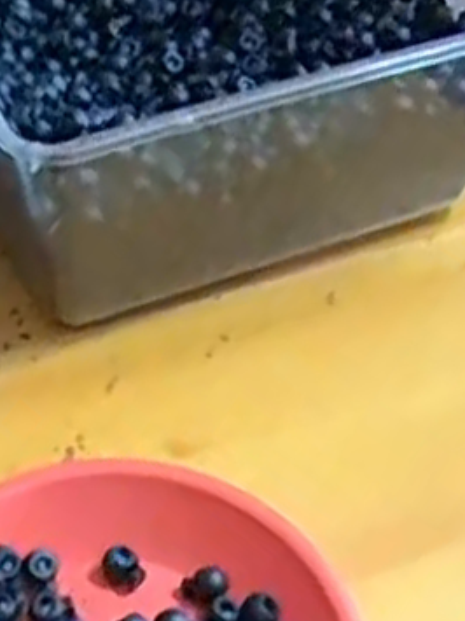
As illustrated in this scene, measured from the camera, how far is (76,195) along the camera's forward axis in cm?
52.8

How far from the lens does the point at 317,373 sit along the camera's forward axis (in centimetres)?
60.6

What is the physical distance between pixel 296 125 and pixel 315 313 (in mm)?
103

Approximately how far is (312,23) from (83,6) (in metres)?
0.13

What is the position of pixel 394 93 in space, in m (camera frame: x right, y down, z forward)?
(0.078, -0.105, 0.576)

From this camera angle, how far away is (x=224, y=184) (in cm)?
56.5

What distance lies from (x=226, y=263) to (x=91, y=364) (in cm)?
8.5

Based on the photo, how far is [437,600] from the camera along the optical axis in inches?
20.53

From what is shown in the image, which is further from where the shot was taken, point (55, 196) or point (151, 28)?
point (151, 28)

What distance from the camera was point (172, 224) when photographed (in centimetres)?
56.3

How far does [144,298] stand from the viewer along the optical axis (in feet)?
1.91

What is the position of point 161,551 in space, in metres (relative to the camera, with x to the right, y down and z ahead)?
(-0.031, 0.104, 0.504)

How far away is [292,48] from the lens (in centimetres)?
66.0

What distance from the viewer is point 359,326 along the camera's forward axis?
624 mm

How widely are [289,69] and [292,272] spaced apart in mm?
117

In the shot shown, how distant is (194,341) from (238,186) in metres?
0.08

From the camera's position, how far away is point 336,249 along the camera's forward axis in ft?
2.10

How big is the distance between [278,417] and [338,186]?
0.12m

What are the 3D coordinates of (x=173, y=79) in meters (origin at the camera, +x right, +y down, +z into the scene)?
(-0.033, -0.130, 0.663)
